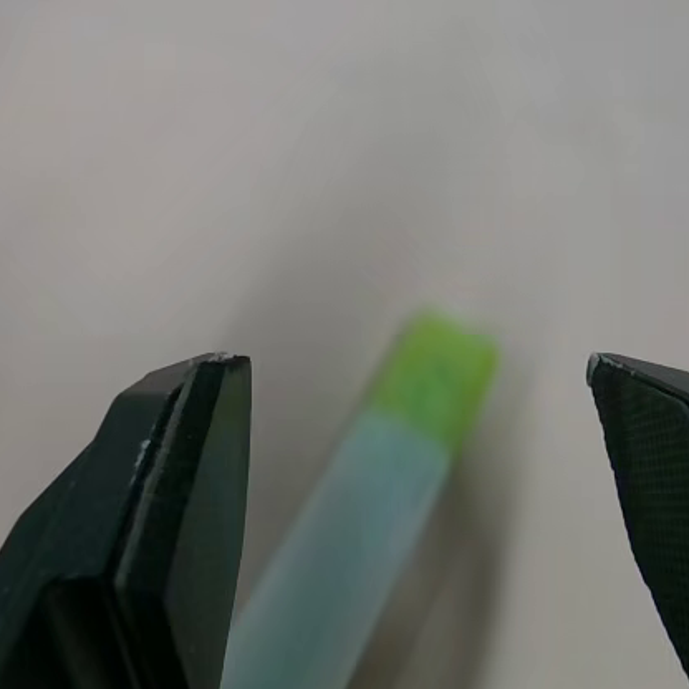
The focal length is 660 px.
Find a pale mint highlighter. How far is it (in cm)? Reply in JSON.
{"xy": [439, 356], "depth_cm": 16.9}
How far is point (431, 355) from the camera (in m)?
0.169
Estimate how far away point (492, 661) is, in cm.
13.1
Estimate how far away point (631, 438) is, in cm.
9.0
